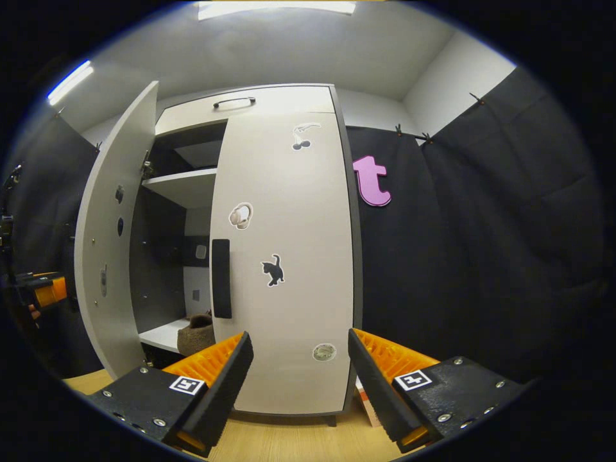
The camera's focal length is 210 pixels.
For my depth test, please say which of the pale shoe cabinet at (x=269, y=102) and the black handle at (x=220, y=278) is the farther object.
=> pale shoe cabinet
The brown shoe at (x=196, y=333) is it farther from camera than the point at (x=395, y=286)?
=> Nope.
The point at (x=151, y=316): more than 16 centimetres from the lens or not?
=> Yep.
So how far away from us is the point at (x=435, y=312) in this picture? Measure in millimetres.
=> 713
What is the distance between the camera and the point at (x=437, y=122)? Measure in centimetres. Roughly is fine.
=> 115
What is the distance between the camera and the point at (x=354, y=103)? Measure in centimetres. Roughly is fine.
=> 148
